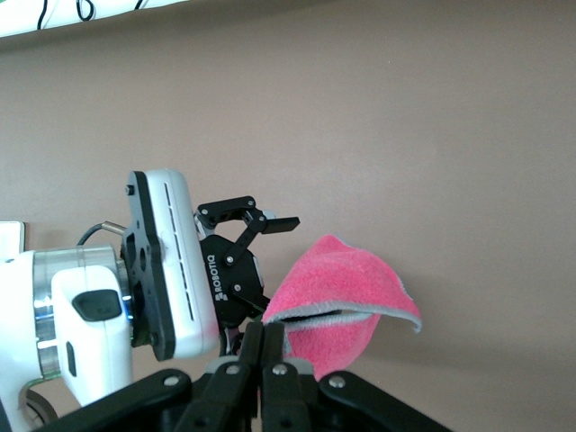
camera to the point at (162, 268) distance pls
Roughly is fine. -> Roughly 212 millimetres
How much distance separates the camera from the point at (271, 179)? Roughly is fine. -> Roughly 580 millimetres
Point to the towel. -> (347, 297)
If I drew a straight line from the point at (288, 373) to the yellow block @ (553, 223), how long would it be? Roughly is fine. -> No yellow block in this image
